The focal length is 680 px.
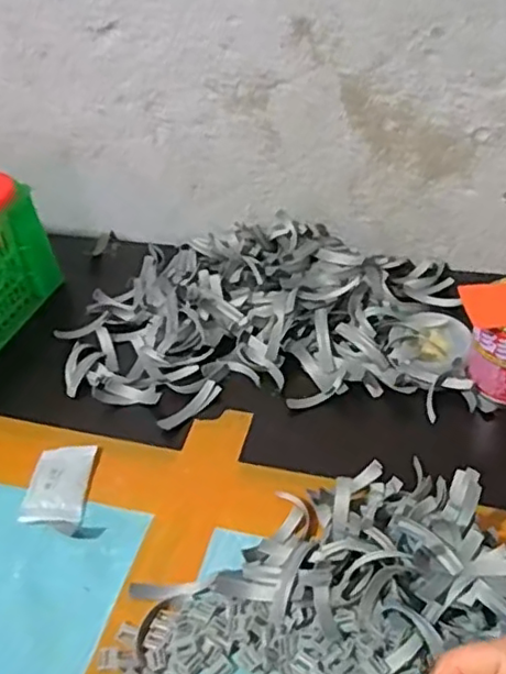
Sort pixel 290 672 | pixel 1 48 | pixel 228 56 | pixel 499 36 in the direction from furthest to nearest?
pixel 1 48, pixel 228 56, pixel 499 36, pixel 290 672

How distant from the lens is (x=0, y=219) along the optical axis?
1.864ft

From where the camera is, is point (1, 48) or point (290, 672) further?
point (1, 48)

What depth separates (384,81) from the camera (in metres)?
0.534

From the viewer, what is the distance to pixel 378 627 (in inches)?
14.21

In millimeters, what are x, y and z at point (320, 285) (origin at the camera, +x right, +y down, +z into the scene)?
(59, -43, 567)

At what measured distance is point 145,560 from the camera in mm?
419

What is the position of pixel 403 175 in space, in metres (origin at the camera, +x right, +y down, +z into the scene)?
(0.131, -0.138, 0.580)

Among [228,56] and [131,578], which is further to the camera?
[228,56]

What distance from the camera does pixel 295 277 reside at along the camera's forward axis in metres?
0.571

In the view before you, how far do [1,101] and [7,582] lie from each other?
1.446ft

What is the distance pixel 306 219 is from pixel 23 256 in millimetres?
253

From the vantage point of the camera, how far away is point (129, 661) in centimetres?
36.8

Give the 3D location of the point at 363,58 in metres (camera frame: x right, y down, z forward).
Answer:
(0.087, -0.214, 0.527)

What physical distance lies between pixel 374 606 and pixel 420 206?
0.357 metres

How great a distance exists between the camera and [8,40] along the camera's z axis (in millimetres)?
610

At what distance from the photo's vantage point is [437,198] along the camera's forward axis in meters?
0.584

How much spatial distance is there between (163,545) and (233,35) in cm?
39.1

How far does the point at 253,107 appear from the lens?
1.916 ft

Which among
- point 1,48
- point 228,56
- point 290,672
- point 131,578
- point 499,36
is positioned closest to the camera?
point 290,672

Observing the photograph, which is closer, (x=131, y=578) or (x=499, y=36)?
(x=131, y=578)

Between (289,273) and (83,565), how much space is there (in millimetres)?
280

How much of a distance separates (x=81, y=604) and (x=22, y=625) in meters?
0.034
